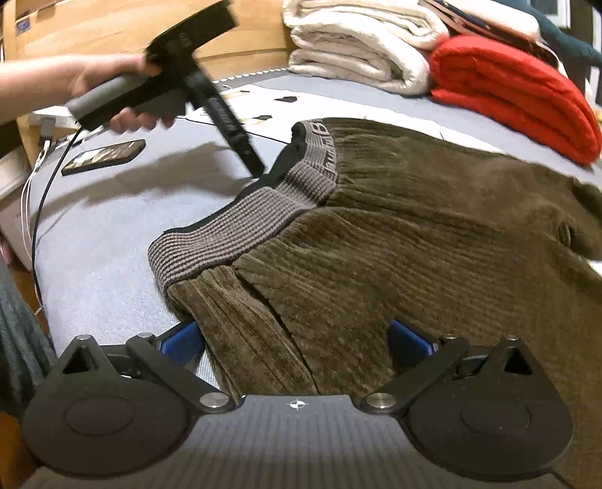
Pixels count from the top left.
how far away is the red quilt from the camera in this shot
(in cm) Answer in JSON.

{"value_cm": 50.2}

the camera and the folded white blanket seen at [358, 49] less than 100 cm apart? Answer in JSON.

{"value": true}

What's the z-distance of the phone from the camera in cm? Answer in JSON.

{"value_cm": 35.9}

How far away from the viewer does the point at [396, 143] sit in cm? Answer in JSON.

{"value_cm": 33.0}

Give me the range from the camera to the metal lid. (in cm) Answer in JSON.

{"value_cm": null}

